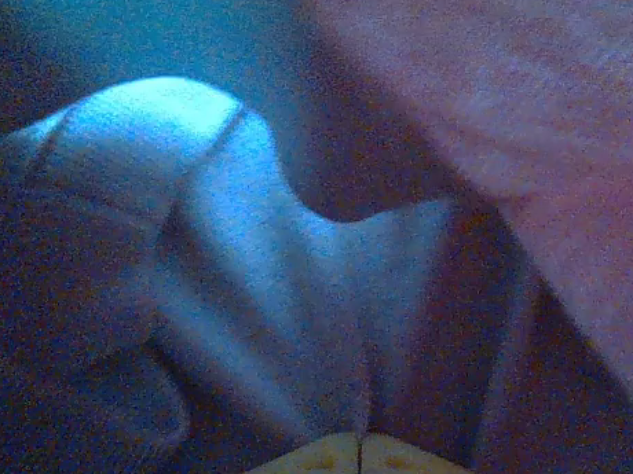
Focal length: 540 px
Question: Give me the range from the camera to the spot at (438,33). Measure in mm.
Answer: 108mm

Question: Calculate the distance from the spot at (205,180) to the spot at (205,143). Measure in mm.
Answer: 8mm

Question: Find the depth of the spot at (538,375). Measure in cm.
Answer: 10.2cm

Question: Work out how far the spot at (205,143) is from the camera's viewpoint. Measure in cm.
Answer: 11.1cm

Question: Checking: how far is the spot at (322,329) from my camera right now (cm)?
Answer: 10.3cm

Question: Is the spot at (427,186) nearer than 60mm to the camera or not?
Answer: nope

